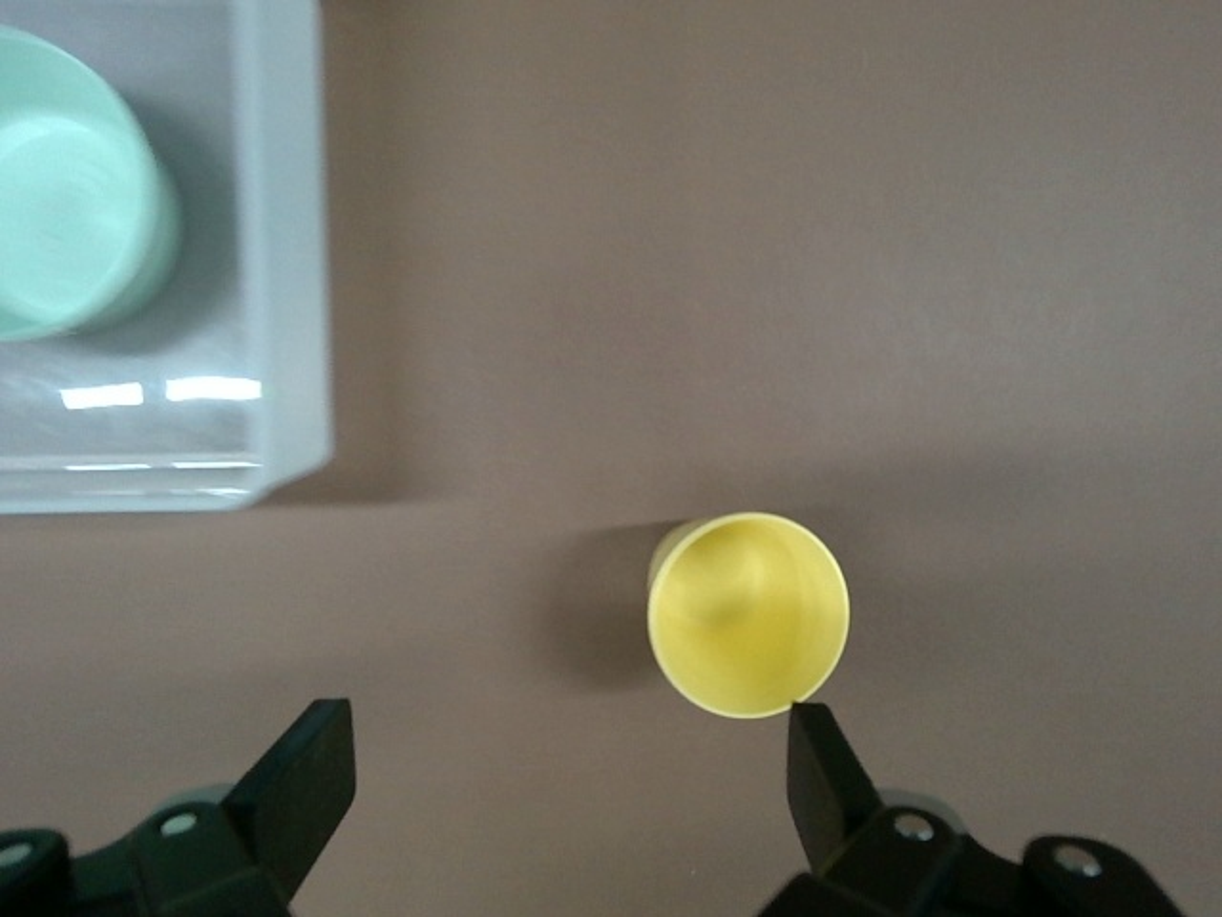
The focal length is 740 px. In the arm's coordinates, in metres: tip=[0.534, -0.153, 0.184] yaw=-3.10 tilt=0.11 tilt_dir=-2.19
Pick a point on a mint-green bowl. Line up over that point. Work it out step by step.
Mint-green bowl: pixel (90, 224)
Where the gripper would land: (570, 597)
Error right in the image ≈ -0.212 m
Error up in the image ≈ 0.175 m
Image right, in the arm's axes = (cos(yaw), sin(yaw)) = (cos(-3.10), sin(-3.10)) = (-0.999, -0.042)
Image up, in the arm's axes = (-sin(yaw), cos(yaw)) = (0.042, -0.999)
Move = error right × image right + error up × image up = -0.212 × (-0.999, -0.042) + 0.175 × (0.042, -0.999) = (0.219, -0.166) m
New position = tip + move = (0.534, -0.153) + (0.219, -0.166) = (0.753, -0.319) m
Length of the move = √(0.219² + (-0.166)²) = 0.275 m
Lined up before moving (within 0.02 m)? 0.275 ≥ 0.02, so no
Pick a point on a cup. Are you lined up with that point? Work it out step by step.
Cup: pixel (749, 593)
Where the gripper would land: (570, 597)
Error right in the image ≈ 0.085 m
Error up in the image ≈ 0.000 m
Image right, in the arm's axes = (cos(yaw), sin(yaw)) = (cos(-3.10), sin(-3.10)) = (-0.999, -0.042)
Image up, in the arm's axes = (-sin(yaw), cos(yaw)) = (0.042, -0.999)
Move = error right × image right + error up × image up = 0.085 × (-0.999, -0.042) + 0.000 × (0.042, -0.999) = (-0.085, -0.004) m
New position = tip + move = (0.534, -0.153) + (-0.085, -0.004) = (0.449, -0.157) m
Length of the move = √((-0.085)² + (-0.004)²) = 0.085 m
Lined up (within 0.02 m)? 0.085 ≥ 0.02, so no
